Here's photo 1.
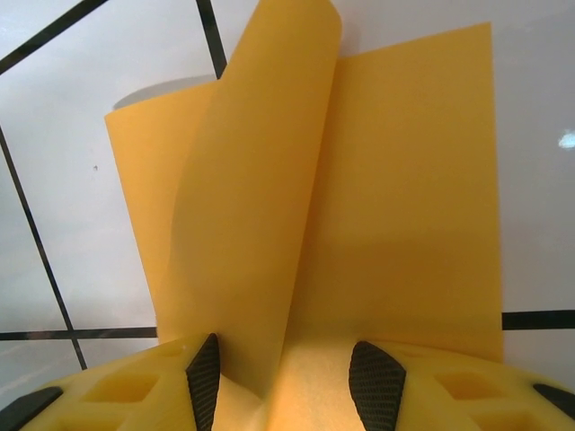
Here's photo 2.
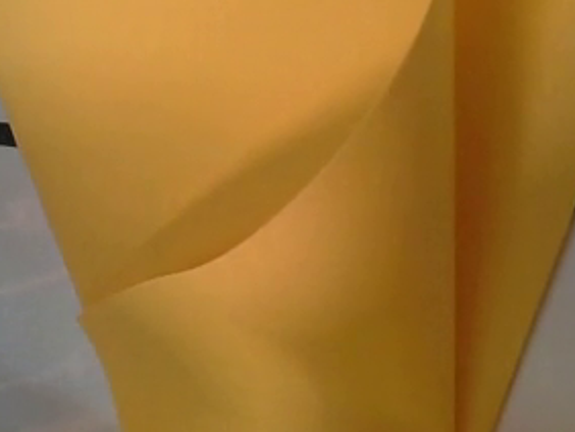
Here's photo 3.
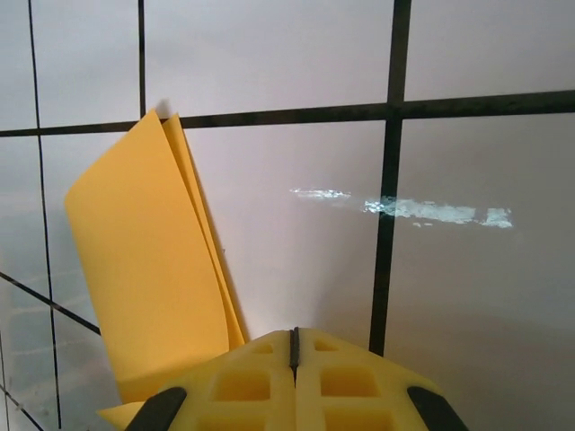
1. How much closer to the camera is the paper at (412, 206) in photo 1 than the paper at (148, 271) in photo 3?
7.7 cm
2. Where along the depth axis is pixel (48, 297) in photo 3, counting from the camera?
21.2 cm
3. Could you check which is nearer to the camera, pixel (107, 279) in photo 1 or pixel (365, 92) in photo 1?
pixel (365, 92) in photo 1
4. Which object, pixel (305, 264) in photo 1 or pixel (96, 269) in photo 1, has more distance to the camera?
pixel (96, 269) in photo 1
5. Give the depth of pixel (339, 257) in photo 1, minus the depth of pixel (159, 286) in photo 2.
-3.5 cm
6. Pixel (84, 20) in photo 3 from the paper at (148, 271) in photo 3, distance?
11.4 cm
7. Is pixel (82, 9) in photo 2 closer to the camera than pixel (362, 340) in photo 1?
no
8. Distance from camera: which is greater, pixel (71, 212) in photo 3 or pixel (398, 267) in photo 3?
pixel (71, 212) in photo 3
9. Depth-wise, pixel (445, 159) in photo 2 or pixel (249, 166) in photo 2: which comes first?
pixel (445, 159) in photo 2
